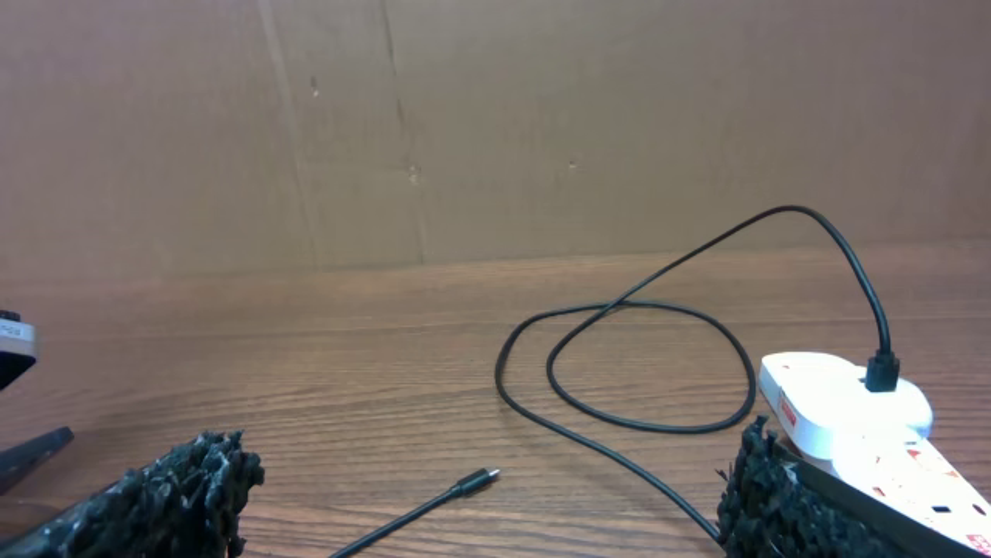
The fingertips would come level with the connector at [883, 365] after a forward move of 6 inches.
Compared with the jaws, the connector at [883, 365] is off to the right.
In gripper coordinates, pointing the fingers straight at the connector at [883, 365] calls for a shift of 9 inches right and 4 inches down.
